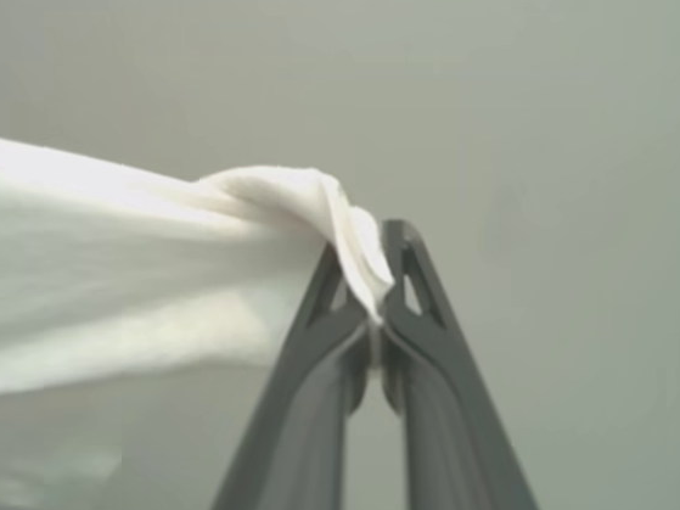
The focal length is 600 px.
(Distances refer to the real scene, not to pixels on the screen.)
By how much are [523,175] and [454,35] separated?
0.09 metres

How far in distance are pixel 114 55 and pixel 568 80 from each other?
0.730 ft

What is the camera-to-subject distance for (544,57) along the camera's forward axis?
27.4 centimetres

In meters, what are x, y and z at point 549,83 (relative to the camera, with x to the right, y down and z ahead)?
(0.103, -0.084, 0.281)

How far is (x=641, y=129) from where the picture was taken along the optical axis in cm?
29.2

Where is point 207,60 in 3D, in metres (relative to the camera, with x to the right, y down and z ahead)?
(-0.064, -0.094, 0.281)

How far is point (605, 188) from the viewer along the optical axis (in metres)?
0.31

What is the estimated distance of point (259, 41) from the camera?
27.5cm

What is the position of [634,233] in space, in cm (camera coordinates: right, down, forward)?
(16.4, -1.2, 32.8)

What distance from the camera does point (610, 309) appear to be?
0.37 meters

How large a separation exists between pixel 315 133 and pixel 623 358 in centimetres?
25.0

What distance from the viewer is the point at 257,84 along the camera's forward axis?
11.29 inches

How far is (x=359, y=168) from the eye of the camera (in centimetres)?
31.0

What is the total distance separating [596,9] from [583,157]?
76mm

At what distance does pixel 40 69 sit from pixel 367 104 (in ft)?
0.54

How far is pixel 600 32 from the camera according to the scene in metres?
0.27

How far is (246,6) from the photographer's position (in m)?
0.27

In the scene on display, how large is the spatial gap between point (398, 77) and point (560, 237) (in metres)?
0.14
